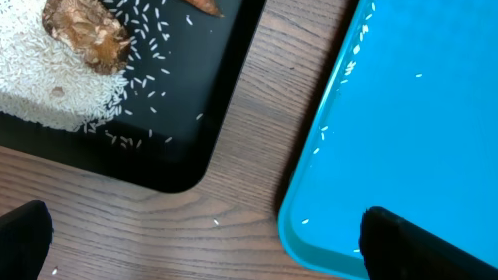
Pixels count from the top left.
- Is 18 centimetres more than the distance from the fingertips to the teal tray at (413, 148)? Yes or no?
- no
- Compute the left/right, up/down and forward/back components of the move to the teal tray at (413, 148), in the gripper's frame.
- 18.1 centimetres right / 8.6 centimetres down / 16.5 centimetres forward
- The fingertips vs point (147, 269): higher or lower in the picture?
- higher
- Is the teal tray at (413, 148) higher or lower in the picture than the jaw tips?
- higher
